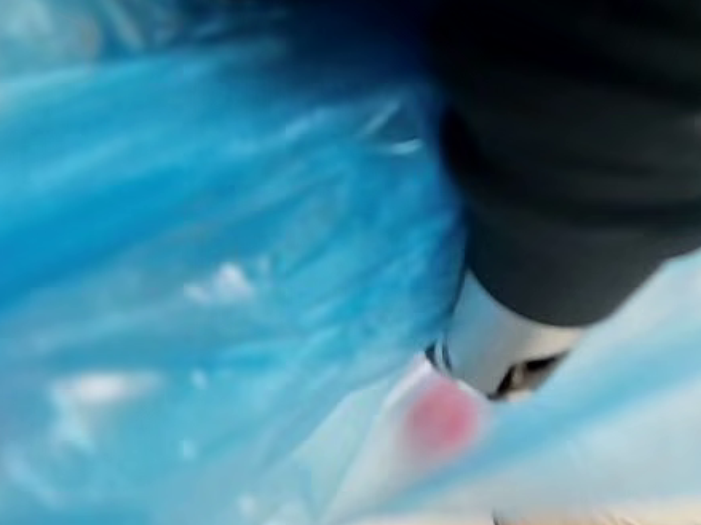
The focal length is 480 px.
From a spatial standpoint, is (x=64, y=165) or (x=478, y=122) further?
(x=64, y=165)

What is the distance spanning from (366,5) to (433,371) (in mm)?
99

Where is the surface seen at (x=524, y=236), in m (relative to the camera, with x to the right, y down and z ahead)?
(0.033, -0.005, 0.088)

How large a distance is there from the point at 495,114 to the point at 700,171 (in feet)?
0.112

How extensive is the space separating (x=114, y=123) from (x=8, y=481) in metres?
0.088

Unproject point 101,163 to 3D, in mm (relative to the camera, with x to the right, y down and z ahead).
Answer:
(-51, -20, 107)

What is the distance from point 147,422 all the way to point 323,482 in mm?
61

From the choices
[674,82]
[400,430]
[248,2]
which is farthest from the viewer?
[400,430]

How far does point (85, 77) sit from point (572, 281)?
4.15 inches

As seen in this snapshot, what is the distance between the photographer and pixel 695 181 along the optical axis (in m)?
0.074

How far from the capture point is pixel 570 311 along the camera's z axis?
10.2 centimetres

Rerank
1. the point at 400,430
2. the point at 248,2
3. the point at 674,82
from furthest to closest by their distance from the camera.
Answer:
the point at 400,430 → the point at 248,2 → the point at 674,82

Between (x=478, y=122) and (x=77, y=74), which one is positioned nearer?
(x=478, y=122)

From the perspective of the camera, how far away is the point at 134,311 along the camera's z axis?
119 millimetres

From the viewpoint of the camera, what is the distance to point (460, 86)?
2.89 inches

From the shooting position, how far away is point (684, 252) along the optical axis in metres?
0.089

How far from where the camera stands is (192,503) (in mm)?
141

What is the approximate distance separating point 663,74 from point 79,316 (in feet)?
0.417

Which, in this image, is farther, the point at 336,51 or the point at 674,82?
the point at 336,51

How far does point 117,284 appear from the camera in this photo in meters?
0.117

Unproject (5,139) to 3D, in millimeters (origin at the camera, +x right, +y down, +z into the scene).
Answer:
(-67, -24, 103)

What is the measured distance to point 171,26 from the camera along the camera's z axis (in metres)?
0.104

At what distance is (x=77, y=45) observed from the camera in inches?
4.08
